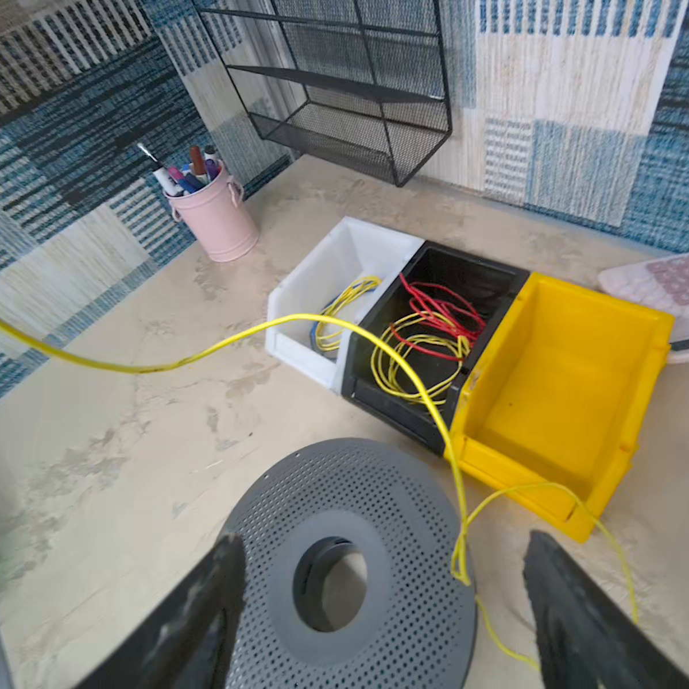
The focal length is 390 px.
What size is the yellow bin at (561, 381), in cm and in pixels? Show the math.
Actual size: about 16.6 cm
Edges: (528, 482), (592, 291)
Size in pixels = sqrt((592 - 528)^2 + (482 - 291)^2) = 201 px
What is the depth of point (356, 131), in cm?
66.0
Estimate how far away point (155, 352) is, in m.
0.543
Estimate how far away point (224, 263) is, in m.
0.630
